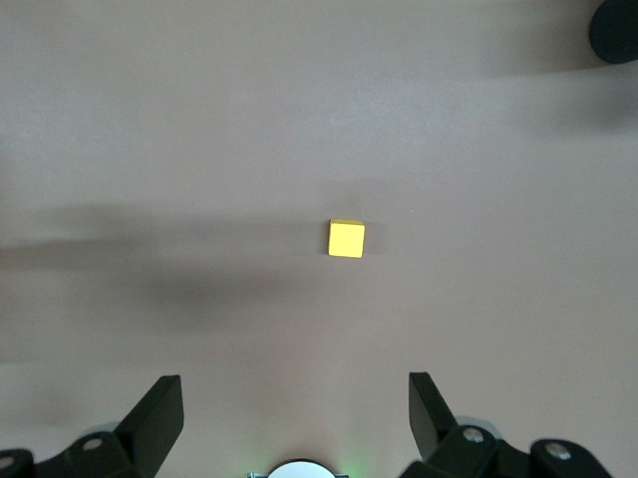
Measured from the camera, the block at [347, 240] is 22.5 inches away.
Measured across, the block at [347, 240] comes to 2.1 inches.
